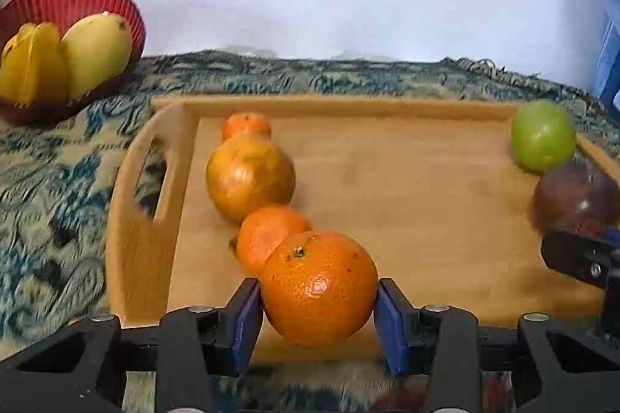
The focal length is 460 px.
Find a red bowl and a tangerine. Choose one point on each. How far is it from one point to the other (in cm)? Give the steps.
Red bowl: pixel (65, 5), depth ≈ 48.7 cm
Tangerine: pixel (317, 282), depth ≈ 13.2 cm
Gap across the image ≈ 41.7 cm
Depth gap = 48.7 − 13.2 = 35.5 cm
Straight-line distance = √(gap across the image² + depth gap²) = √(41.7² + 35.5²) = 54.8 cm
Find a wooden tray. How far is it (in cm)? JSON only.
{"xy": [422, 181], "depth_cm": 32.8}
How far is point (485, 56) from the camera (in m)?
0.72
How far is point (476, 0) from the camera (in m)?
0.67
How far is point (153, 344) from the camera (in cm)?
9.1
